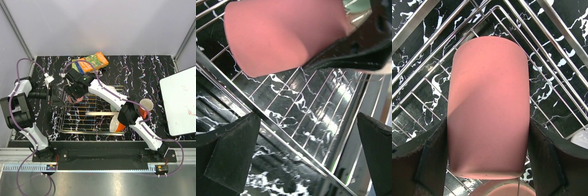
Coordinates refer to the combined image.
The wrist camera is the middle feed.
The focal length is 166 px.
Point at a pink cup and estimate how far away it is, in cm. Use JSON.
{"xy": [277, 33], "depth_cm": 14.1}
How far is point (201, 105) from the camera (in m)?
0.196
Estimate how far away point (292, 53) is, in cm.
15.3
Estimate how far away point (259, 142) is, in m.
0.243
